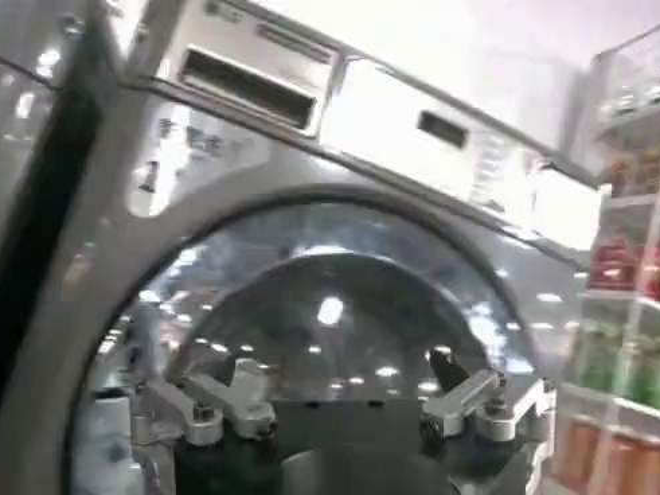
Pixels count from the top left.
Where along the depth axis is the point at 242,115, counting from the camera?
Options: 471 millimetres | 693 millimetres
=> 471 millimetres
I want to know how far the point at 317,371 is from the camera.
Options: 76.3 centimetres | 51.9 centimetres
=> 51.9 centimetres
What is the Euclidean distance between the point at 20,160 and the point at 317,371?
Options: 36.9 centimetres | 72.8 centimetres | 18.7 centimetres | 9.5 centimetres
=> 36.9 centimetres
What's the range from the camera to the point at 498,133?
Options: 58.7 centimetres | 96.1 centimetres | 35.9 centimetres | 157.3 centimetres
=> 58.7 centimetres
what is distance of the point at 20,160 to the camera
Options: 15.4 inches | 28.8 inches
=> 15.4 inches
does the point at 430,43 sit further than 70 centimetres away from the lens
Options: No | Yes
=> Yes
